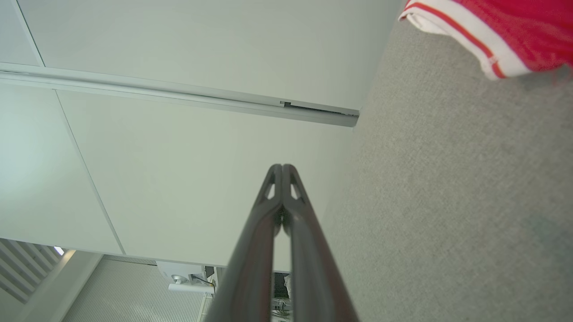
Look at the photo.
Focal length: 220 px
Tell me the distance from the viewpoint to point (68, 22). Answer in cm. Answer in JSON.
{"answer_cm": 58.8}
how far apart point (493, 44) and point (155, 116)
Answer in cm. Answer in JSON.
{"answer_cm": 85.8}
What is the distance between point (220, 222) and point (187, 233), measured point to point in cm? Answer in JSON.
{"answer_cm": 21.4}
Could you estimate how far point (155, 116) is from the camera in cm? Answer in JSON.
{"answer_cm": 75.7}
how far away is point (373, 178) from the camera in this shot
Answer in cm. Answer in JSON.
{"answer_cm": 29.7}
